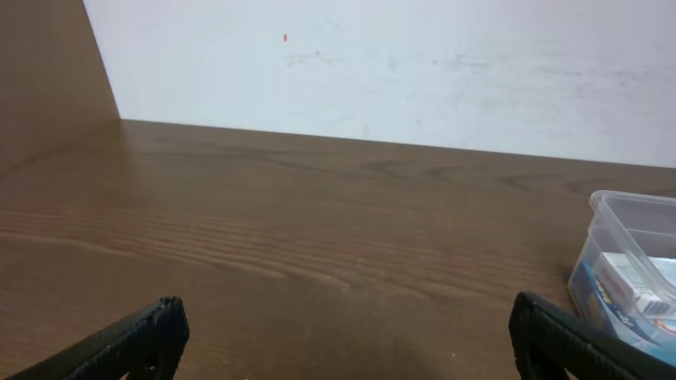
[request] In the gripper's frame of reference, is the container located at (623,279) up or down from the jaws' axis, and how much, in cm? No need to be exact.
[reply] 10 down
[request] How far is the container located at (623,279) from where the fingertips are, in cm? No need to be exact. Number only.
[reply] 28
